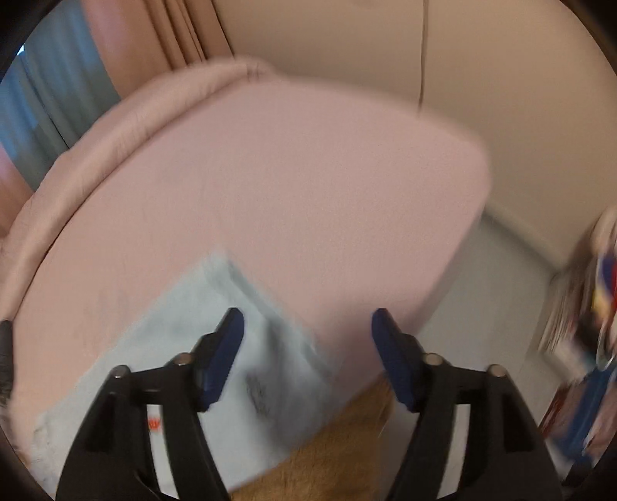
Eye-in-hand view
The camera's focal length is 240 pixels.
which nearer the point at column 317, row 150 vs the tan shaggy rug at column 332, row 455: The tan shaggy rug at column 332, row 455
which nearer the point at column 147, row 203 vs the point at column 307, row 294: The point at column 307, row 294
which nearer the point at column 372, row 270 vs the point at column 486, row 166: The point at column 372, row 270
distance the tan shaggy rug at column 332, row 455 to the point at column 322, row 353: 4.2 inches
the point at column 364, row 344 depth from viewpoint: 7.2 inches
